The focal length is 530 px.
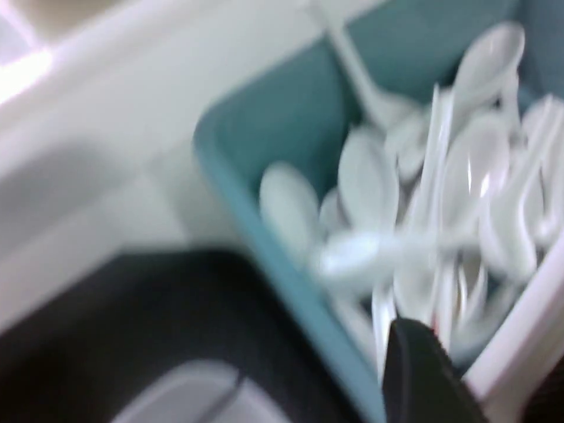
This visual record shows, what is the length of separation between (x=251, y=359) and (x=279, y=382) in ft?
0.075

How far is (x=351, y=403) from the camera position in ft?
1.039

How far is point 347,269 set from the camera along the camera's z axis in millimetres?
319

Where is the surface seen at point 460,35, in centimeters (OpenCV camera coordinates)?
(12.7, -12.5, 38.4)

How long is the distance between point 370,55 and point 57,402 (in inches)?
11.72

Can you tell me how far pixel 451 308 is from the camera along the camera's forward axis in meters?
0.292

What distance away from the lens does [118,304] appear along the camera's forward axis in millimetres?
347

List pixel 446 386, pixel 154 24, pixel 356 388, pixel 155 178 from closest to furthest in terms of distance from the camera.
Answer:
pixel 446 386
pixel 356 388
pixel 154 24
pixel 155 178

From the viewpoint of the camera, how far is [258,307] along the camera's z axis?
347mm

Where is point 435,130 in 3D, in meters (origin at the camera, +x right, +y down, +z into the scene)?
(0.095, -0.050, 0.332)

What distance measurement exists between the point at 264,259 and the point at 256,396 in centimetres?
8.9

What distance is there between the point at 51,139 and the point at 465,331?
0.891 ft

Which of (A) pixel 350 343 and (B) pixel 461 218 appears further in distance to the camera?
(B) pixel 461 218

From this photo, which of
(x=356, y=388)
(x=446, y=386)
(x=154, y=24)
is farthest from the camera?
(x=154, y=24)

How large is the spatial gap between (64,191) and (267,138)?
6.04 inches

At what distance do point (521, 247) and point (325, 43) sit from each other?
0.168 metres

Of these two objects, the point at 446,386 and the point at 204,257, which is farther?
the point at 204,257

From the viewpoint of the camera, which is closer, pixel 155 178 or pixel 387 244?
pixel 387 244

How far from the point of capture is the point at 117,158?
394 millimetres

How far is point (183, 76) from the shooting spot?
0.366 meters

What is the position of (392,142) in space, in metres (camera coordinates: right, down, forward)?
(0.069, -0.043, 0.336)

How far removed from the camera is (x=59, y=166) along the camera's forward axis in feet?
1.189

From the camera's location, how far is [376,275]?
31.5cm
